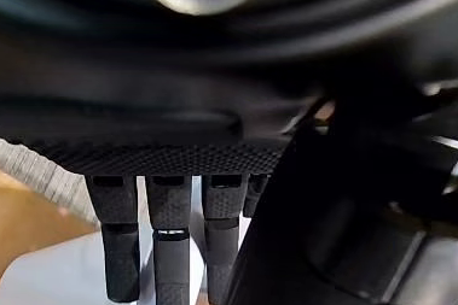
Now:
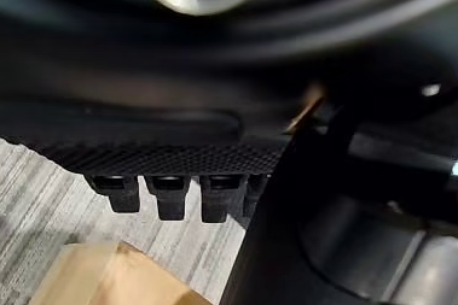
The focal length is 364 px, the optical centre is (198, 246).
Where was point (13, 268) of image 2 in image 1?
out of view
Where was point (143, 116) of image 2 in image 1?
on the gripper
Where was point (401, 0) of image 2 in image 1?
on the gripper
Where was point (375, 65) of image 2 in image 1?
on the gripper
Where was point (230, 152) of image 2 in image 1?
on the gripper
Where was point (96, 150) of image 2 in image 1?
on the gripper
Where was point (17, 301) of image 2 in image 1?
out of view
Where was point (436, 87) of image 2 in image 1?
on the gripper
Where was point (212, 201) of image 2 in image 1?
on the gripper
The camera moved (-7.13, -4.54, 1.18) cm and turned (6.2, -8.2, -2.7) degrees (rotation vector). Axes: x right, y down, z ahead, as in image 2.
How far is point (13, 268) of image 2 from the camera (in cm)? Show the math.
Same point in image 1: out of view, so can't triangulate
Estimated depth: about 48.7 cm
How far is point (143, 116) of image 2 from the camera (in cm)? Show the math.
Same point in image 1: it moves with the camera, so can't triangulate
Estimated depth: about 6.2 cm
